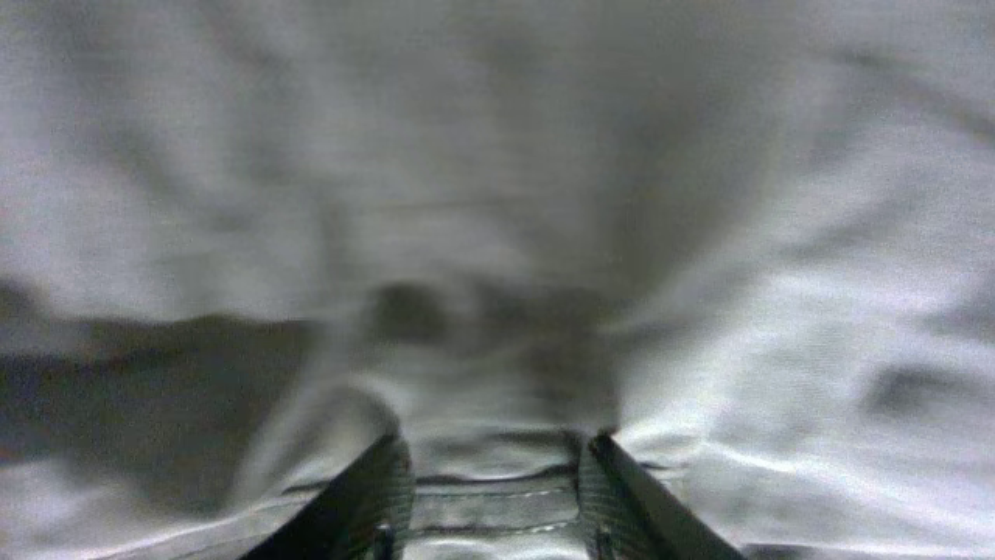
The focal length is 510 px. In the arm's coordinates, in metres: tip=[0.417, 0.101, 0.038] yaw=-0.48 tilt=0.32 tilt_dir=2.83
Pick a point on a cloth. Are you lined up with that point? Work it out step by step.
Cloth: at (488, 224)
Where the gripper would land: (509, 422)
Offset right in the image ≈ -0.005 m
Offset up in the image ≈ 0.042 m
Image right, in the arm's axes = (cos(yaw), sin(yaw)) = (cos(-0.48), sin(-0.48)) = (0.887, -0.462)
Image up, in the arm's axes = (-sin(yaw), cos(yaw)) = (0.462, 0.887)
Move = offset right × image right + offset up × image up = -0.005 × (0.887, -0.462) + 0.042 × (0.462, 0.887) = (0.015, 0.040) m
New position = tip + move = (0.417, 0.101) + (0.015, 0.040) = (0.432, 0.141) m
Distance to move = √(0.015² + 0.040²) = 0.043 m
Lined up (within 0.02 m)? 0.043 ≥ 0.02, so no
